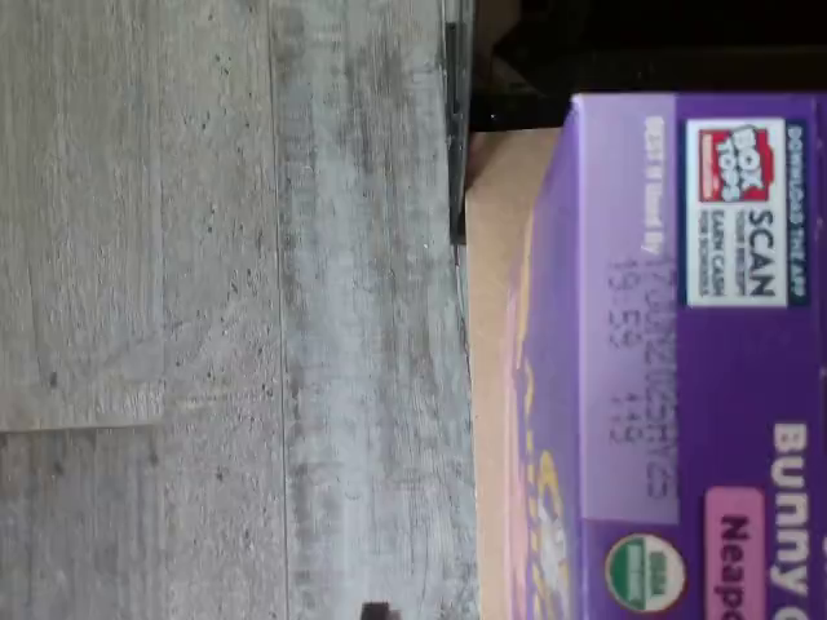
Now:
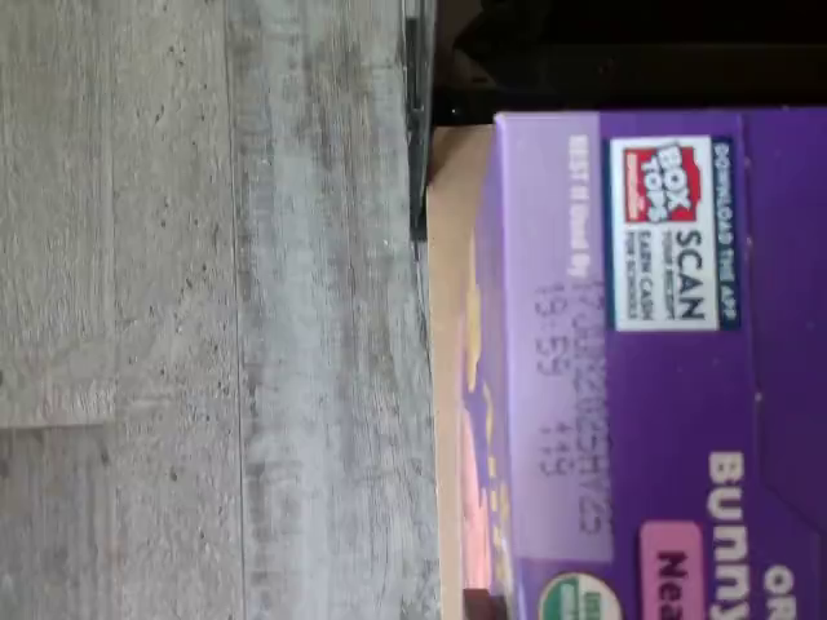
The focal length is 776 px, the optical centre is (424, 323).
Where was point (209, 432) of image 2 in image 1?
[254, 433]
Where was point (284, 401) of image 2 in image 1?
[326, 403]
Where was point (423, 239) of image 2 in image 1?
[462, 243]
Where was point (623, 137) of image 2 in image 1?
moved
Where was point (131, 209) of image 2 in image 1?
[178, 216]
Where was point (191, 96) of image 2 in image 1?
[236, 104]
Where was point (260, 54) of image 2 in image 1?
[303, 62]
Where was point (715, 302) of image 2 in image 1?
moved
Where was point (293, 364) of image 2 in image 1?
[335, 367]
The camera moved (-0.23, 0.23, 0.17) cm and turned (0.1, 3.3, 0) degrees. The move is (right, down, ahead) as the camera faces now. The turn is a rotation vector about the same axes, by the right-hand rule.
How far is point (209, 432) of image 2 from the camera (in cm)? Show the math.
Same point in image 1: (254, 433)
Lens distortion: small
Without the rotation = (254, 433) rotated by (-0.1, -3.3, 0) degrees = (206, 436)
Disparity in y = 436 - 432 = 4 px, too small to triangulate
Depth by eye: about 36.6 cm
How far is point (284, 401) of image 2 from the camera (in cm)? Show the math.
Same point in image 1: (326, 403)
Lens distortion: small
Without the rotation = (326, 403) rotated by (-0.1, -3.3, 0) degrees = (280, 405)
Disparity in x = 280 - 284 = -4 px, too small to triangulate
Depth by eye: about 36.9 cm
